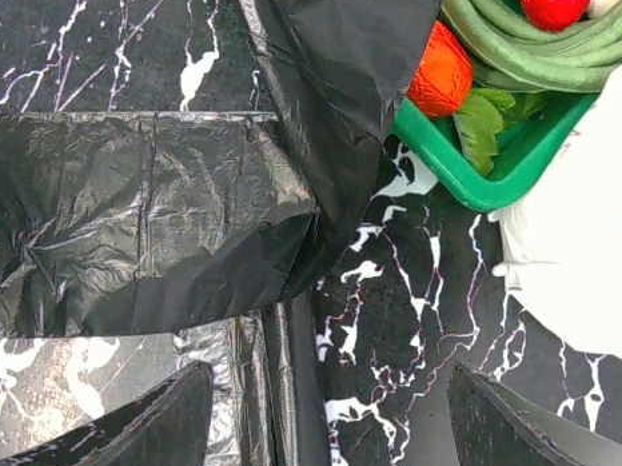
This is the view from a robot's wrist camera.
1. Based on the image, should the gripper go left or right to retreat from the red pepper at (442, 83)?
Left
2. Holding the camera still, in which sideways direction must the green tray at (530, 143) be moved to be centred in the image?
Left
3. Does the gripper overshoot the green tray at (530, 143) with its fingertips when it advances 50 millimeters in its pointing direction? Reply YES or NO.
NO
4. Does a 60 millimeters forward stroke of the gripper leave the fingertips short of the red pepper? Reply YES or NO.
YES
